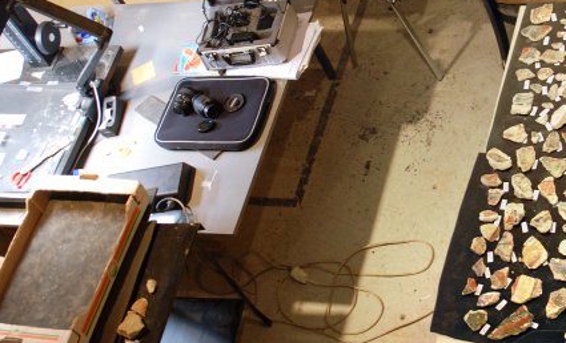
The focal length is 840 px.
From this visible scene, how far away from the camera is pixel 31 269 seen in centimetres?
304

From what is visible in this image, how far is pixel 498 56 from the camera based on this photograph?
3.89 meters

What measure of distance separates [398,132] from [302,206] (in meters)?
0.56

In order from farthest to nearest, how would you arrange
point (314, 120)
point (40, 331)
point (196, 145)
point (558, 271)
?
point (314, 120)
point (196, 145)
point (40, 331)
point (558, 271)

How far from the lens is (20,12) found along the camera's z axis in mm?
3760

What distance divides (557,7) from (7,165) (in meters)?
2.29

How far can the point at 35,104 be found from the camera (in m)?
3.81

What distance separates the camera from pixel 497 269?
240cm

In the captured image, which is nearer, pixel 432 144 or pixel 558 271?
pixel 558 271

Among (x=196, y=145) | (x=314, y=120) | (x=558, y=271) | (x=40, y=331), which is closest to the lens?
(x=558, y=271)

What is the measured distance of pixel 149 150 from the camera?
137 inches

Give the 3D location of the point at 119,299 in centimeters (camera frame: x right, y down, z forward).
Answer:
(-52, 41, 293)

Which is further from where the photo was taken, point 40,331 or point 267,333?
point 267,333

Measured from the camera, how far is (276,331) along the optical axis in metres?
3.60

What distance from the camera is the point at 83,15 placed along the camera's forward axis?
3.92 meters

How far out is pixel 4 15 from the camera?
115 inches

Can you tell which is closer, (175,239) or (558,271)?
(558,271)

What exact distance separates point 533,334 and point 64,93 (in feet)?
7.71

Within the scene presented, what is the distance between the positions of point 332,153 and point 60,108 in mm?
1201

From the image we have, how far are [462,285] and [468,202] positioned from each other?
10.5 inches

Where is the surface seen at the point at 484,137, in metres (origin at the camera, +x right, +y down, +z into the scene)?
(0.89, -0.15, 3.68)

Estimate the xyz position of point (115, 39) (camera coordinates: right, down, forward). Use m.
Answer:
(-0.74, -0.60, 3.89)

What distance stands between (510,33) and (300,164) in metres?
1.22
